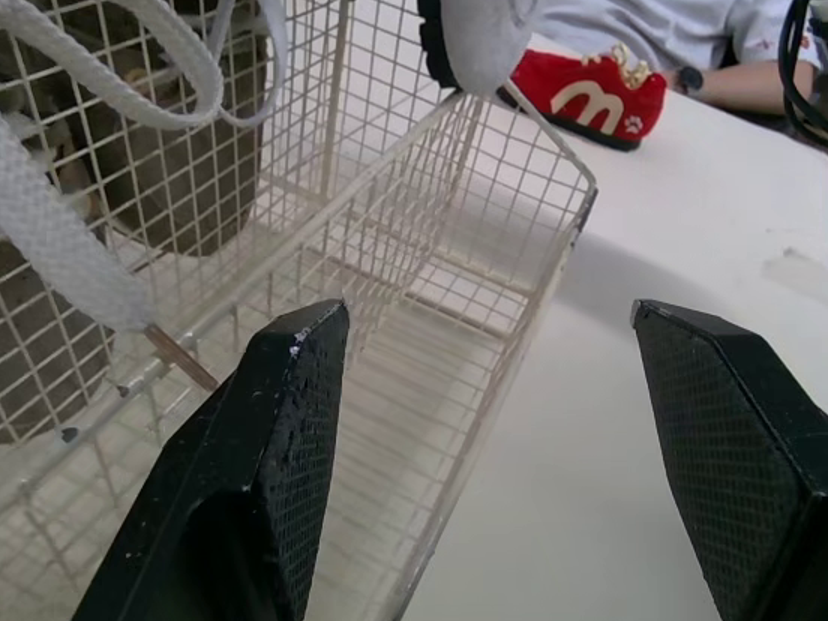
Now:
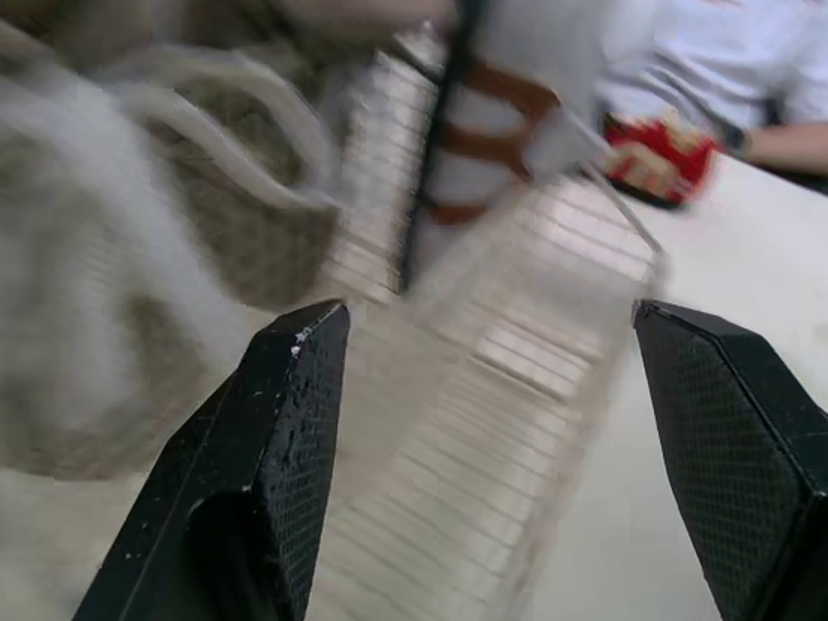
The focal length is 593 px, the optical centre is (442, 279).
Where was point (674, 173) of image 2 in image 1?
[624, 111]
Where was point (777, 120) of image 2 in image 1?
[734, 60]
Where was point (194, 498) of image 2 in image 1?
on the gripper
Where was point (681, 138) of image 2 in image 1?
[633, 76]
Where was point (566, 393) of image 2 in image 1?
[503, 329]
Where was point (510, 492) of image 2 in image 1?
[446, 430]
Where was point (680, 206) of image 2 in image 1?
[630, 145]
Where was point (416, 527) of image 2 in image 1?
[346, 468]
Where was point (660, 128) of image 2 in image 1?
[612, 66]
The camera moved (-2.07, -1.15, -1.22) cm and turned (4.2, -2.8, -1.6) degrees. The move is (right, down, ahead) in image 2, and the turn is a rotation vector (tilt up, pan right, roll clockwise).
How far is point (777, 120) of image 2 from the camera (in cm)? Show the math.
In image 1: (734, 60)
Lens distortion: small
With the camera's turn undone = (734, 60) rotated by (-4.2, 2.8, 1.6) degrees = (769, 112)
Disparity in x = 769 - 777 = -8 px, too small to triangulate
Depth by eye ~ 97.0 cm
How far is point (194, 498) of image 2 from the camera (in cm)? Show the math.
In image 1: it moves with the camera, so can't triangulate
Depth by eye ~ 5.7 cm
